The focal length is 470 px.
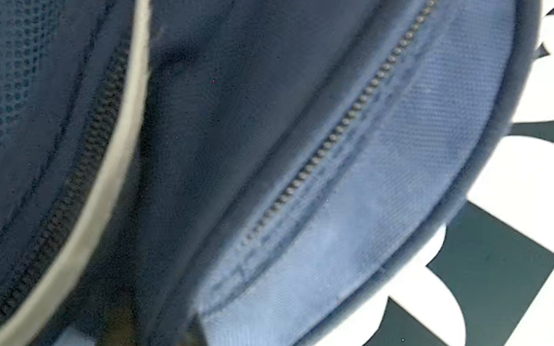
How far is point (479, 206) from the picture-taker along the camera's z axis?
75.1 centimetres

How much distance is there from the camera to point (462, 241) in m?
0.759

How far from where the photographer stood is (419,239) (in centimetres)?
12.4

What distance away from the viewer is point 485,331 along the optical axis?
0.748 metres

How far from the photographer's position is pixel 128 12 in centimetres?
8.1

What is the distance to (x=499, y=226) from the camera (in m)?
0.743

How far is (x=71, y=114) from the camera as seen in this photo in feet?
0.279
